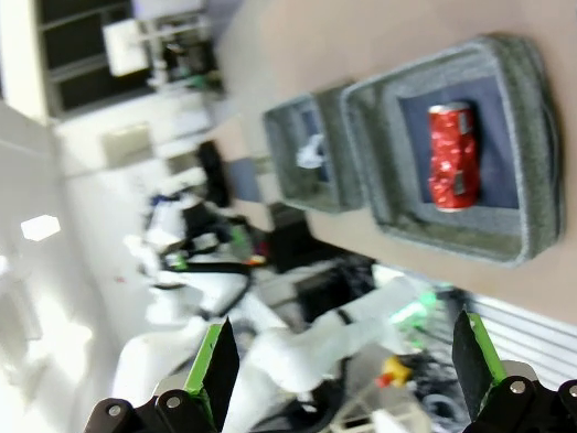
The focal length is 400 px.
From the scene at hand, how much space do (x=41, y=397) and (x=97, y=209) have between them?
3.27 m

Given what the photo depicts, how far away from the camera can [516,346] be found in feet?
2.15

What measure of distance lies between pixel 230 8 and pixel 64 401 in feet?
13.05

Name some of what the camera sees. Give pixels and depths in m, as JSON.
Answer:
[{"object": "red can", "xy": [450, 158], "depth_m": 0.441}]

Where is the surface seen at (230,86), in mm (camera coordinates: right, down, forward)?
(-696, -1526, 4578)

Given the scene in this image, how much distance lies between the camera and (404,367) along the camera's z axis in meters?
1.05

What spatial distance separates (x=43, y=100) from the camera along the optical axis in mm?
4687

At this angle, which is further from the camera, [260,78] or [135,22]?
[135,22]

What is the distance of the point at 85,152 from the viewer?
5029 millimetres

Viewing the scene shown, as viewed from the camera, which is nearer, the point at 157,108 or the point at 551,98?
the point at 551,98

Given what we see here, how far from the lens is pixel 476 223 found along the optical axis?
0.49 metres

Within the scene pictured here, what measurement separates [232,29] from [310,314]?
2.96m

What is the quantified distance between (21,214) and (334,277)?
9.750 ft

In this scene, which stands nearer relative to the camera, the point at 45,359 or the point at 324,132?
the point at 324,132

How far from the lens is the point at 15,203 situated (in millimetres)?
3269

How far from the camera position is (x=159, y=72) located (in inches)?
181.30

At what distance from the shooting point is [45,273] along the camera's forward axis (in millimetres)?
3476

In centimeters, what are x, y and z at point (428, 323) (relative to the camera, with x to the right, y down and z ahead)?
(33.0, 25.4, 89.9)
